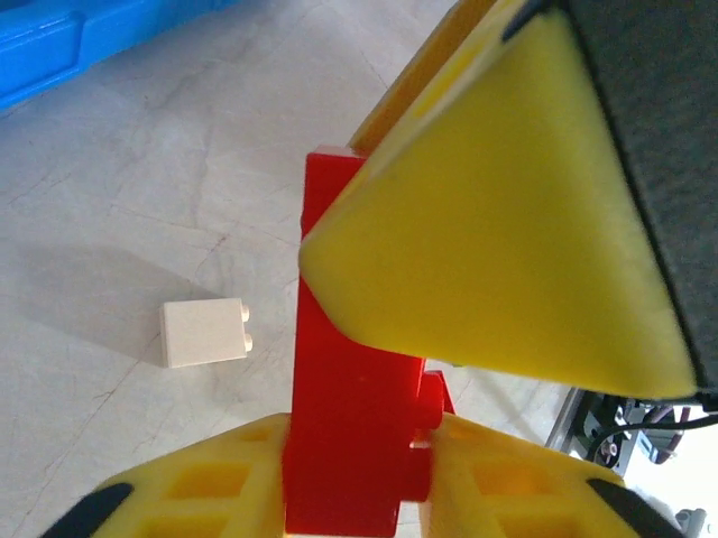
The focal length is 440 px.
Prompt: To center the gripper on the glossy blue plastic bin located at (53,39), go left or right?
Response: Left

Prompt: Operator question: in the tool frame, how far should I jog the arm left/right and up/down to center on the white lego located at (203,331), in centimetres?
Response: 7.4 centimetres to the left / 5.0 centimetres down

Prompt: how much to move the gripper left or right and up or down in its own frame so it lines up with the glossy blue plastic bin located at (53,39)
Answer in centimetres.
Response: 12.4 centimetres to the left / 7.9 centimetres up

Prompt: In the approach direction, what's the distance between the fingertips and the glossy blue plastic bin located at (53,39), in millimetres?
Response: Roughly 135 millimetres

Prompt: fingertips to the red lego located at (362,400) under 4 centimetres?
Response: Yes

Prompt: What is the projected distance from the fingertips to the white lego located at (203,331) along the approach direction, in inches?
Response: Roughly 4.5 inches

